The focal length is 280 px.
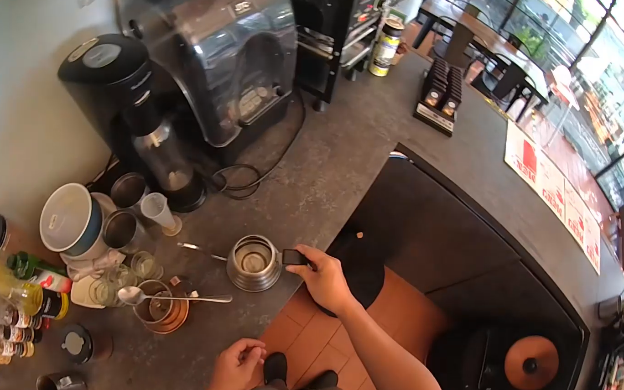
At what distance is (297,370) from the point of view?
3.800 feet

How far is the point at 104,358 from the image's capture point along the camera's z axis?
1.319 ft

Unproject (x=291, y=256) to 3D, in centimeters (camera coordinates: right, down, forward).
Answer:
(-3.6, 10.8, 48.3)

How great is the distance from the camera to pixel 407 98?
0.873m

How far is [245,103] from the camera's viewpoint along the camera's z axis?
59.7 cm

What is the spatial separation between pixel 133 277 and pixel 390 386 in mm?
508

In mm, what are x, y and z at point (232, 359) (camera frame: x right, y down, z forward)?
(-126, 276, 398)

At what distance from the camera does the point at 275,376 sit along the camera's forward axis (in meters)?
1.121

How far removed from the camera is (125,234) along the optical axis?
1.429 ft

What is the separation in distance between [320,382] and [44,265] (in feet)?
4.114

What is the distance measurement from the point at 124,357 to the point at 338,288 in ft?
1.562

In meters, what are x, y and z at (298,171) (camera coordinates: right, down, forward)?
(-0.032, -0.057, 0.693)

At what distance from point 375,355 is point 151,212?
0.479 m

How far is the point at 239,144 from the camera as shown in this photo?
672 millimetres

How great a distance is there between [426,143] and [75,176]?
94.2cm

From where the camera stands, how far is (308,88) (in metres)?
0.788

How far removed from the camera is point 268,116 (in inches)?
28.26
